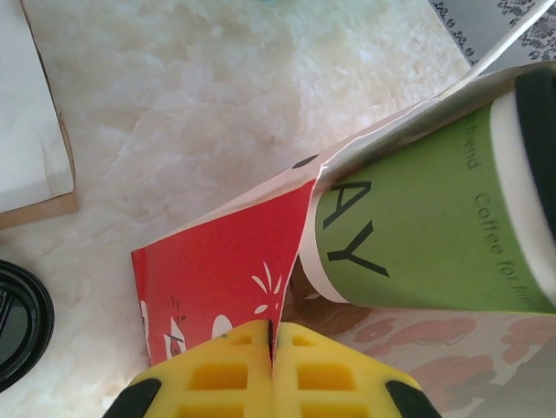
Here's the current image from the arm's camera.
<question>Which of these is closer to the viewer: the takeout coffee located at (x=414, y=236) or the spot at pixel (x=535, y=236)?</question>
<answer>The spot at pixel (x=535, y=236) is closer to the camera.</answer>
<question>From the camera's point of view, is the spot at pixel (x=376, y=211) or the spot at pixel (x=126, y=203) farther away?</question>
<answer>I think the spot at pixel (x=126, y=203).</answer>
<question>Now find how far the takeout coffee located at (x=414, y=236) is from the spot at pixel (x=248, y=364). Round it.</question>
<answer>Around 3 in, point to point.</answer>
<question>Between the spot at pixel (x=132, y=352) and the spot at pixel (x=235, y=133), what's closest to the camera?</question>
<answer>The spot at pixel (x=132, y=352) is in front.</answer>
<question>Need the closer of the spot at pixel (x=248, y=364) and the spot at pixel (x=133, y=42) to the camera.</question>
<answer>The spot at pixel (x=248, y=364) is the nearer one.</answer>
